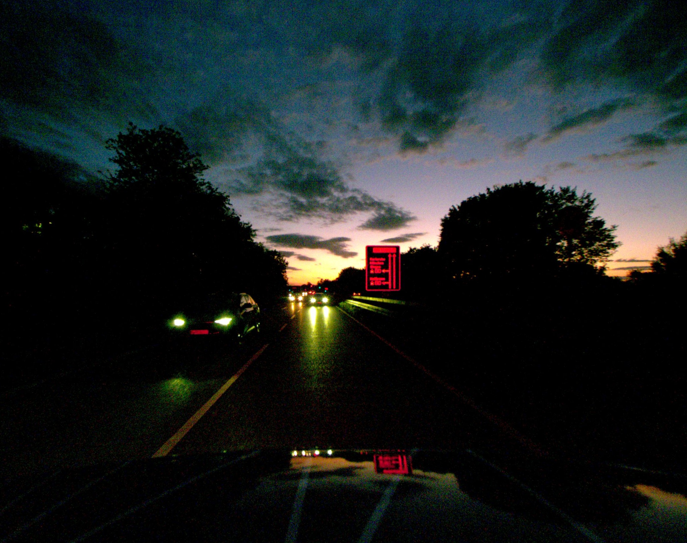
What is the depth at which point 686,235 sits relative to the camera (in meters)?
28.5

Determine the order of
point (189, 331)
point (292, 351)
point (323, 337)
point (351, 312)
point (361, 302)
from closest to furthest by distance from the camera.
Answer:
point (189, 331) → point (292, 351) → point (323, 337) → point (351, 312) → point (361, 302)

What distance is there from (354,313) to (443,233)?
2303 cm

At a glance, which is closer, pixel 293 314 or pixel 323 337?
pixel 323 337

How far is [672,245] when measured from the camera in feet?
93.4

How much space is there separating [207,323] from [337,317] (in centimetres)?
1191

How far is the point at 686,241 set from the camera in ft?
92.2

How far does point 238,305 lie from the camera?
9671 millimetres

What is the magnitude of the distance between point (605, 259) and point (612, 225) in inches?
108

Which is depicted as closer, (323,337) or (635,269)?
(323,337)

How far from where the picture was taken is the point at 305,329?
44.2 feet

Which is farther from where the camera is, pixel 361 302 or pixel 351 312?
pixel 361 302

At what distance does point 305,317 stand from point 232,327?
448 inches

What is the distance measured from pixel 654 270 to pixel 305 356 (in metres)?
34.9

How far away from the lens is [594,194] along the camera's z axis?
27.4 metres

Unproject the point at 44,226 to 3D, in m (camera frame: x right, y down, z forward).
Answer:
(-30.61, -4.63, 28.77)

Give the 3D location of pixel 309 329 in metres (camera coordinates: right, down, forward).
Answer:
(-1.56, 2.58, 13.39)

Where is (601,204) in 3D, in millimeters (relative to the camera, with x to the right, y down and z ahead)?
(20694, -5276, 27592)

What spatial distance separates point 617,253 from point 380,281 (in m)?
18.3

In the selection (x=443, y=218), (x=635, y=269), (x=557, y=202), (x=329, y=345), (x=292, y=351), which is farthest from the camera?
(x=635, y=269)

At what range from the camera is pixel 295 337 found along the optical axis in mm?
11083

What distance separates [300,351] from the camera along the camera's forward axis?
8506 millimetres

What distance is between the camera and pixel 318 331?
12530 millimetres
